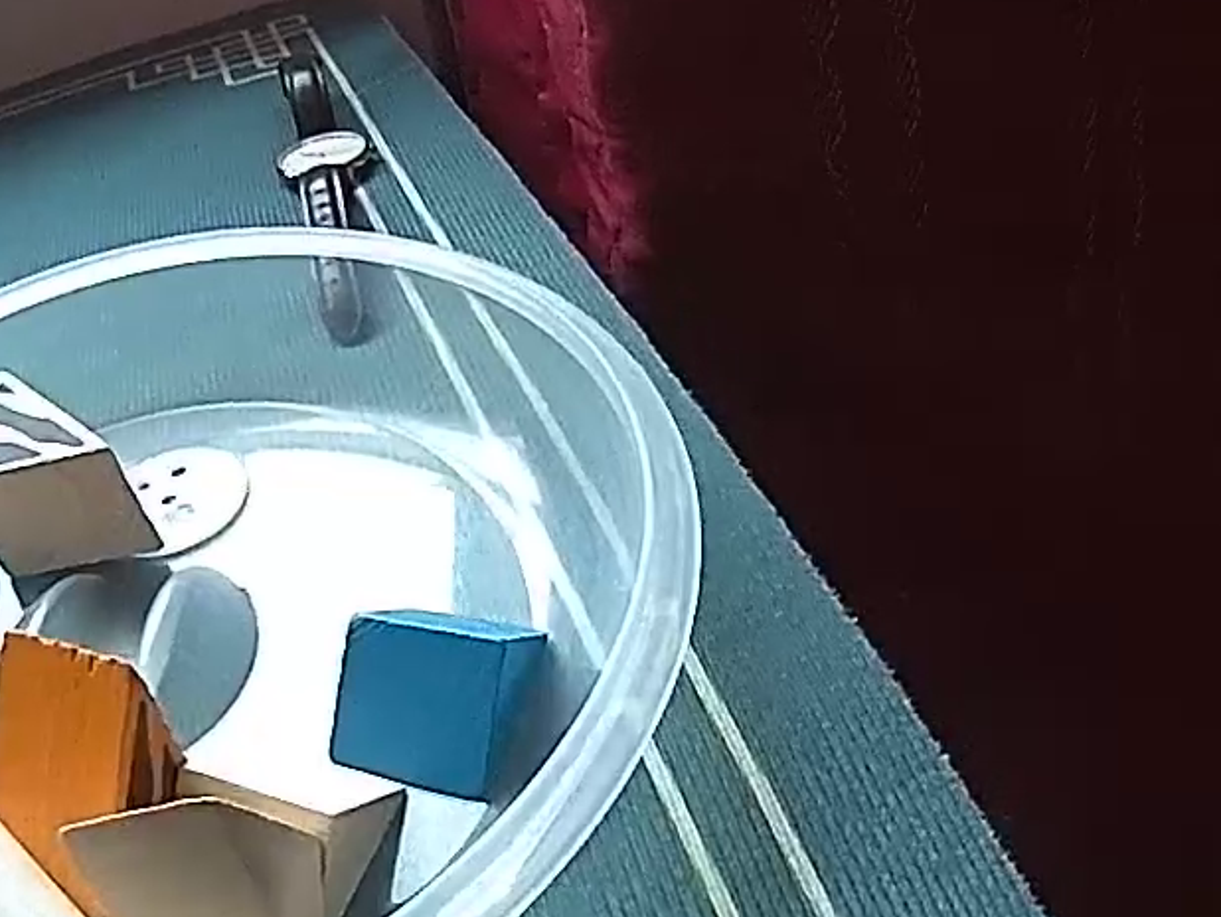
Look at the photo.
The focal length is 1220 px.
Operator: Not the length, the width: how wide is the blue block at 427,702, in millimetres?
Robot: ~32 mm
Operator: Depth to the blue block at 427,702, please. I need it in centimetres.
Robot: ~20.8 cm
